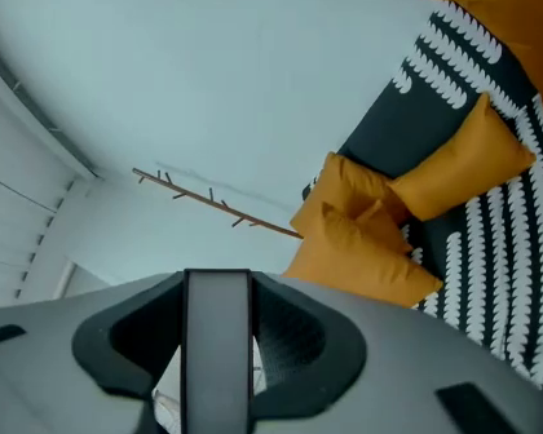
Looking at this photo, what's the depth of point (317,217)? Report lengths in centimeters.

Estimated at 56.8cm.

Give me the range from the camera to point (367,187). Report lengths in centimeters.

Somewhere near 63.1cm.

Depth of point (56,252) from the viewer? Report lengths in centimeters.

It's roughly 146.7cm from the lens.

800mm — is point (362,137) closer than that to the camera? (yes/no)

yes

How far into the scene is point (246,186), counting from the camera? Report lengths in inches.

Approximately 43.2in.

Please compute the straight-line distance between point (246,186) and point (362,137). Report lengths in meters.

0.673m or so.

